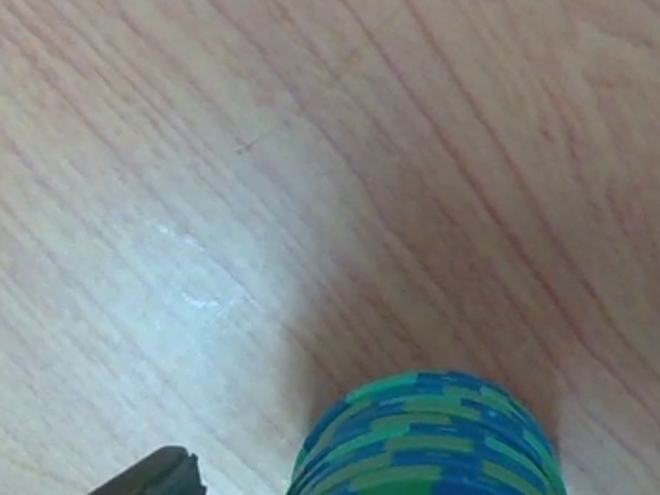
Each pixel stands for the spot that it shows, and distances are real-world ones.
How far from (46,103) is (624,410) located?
0.10 metres

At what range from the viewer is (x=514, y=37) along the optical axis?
0.348 feet

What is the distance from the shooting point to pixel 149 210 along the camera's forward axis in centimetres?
12.1

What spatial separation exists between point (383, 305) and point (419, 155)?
0.95 inches

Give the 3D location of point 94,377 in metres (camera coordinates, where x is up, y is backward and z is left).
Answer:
(-0.021, -0.128, 0.038)

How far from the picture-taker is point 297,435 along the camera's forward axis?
0.405 feet

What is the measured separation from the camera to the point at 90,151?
121 mm

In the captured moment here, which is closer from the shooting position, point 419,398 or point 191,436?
point 419,398

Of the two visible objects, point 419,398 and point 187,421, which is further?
point 187,421

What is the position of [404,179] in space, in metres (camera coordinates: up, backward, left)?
(0.010, -0.113, -0.011)

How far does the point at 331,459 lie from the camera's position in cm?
9.4

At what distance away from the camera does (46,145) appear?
122 millimetres

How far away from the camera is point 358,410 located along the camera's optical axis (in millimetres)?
106

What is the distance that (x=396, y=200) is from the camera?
0.373 feet

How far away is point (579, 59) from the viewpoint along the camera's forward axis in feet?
0.34

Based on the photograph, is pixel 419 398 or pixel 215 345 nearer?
pixel 419 398

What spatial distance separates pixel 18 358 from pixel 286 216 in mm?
51

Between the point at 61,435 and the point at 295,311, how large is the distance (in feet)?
0.15

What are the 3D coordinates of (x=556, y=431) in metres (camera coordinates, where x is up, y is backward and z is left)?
(-0.029, -0.116, -0.036)

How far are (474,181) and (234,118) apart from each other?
38 mm
